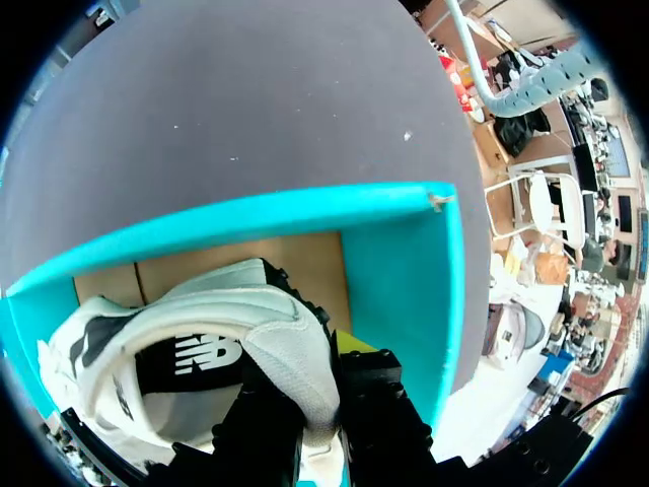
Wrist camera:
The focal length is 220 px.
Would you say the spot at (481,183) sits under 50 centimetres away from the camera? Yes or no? Yes
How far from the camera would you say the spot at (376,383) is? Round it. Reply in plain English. 7 centimetres or so.
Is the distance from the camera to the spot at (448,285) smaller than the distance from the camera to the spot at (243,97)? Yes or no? Yes
